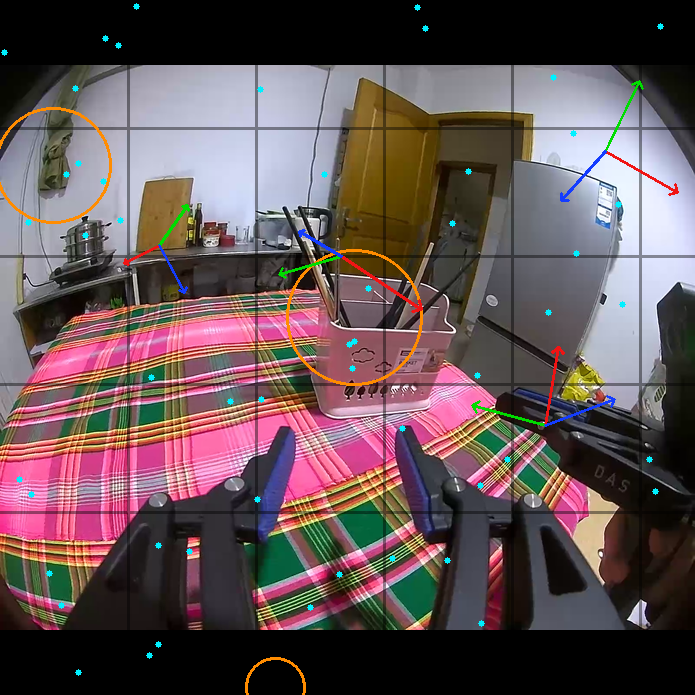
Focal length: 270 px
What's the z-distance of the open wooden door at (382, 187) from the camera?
around 145.2 cm
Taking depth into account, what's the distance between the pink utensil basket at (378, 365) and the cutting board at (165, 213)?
around 156.2 cm
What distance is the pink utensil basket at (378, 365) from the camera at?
around 27.9 cm
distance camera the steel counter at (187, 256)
around 99.6 cm
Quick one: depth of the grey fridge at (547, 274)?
around 76.4 cm
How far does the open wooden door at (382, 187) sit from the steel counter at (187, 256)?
around 125.5 cm
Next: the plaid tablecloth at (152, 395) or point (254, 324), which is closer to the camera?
the plaid tablecloth at (152, 395)
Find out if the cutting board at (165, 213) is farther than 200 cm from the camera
no
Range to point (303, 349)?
around 41.9 cm
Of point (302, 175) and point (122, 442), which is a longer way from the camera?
point (302, 175)
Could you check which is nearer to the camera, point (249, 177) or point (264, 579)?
point (264, 579)
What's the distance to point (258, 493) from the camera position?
around 7.4 cm
